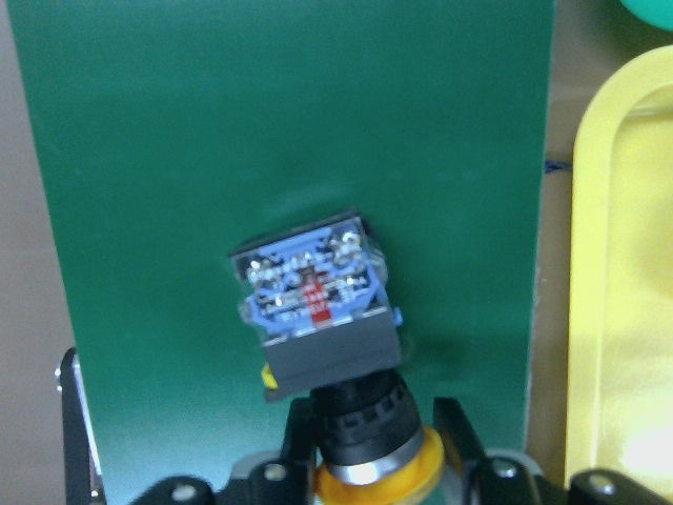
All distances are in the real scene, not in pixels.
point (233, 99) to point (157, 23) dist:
28 mm
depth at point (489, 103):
139 mm
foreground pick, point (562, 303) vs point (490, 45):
point (490, 45)
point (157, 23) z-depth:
132 mm
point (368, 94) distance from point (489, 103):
35 mm
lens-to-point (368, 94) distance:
138 mm
